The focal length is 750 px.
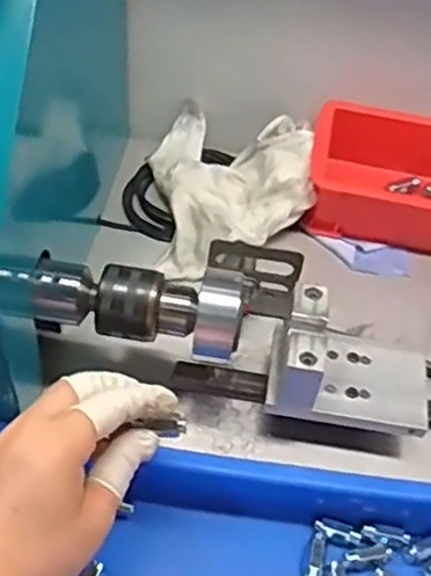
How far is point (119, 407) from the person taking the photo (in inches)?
13.74

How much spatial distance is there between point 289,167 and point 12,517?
1.076 feet

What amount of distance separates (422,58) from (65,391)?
38.6 cm

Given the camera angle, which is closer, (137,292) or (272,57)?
(137,292)

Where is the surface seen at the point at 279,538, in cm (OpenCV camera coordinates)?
(3.8, 14.7, 43.3)

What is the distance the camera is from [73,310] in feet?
1.35

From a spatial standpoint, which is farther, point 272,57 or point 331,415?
point 272,57

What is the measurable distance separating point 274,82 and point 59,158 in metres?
0.18

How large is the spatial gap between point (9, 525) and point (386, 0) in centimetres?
44.0

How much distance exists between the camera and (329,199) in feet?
1.81

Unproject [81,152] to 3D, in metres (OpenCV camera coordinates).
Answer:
(-0.105, -0.106, 0.594)

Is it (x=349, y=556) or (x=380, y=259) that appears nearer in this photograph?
(x=349, y=556)

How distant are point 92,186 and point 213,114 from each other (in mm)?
115

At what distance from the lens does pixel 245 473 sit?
0.44 meters

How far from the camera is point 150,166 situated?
0.59 metres

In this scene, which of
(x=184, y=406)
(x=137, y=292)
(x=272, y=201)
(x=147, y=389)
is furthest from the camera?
(x=272, y=201)

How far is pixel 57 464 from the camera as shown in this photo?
0.33 metres

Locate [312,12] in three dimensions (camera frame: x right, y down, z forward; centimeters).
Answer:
(7.1, -20.2, 56.4)

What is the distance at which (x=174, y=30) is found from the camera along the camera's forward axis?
1.889 ft

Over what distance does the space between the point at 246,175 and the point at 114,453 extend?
0.912ft

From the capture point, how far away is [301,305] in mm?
427

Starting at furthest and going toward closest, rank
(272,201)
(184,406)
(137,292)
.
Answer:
1. (272,201)
2. (184,406)
3. (137,292)

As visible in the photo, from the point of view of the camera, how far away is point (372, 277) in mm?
542
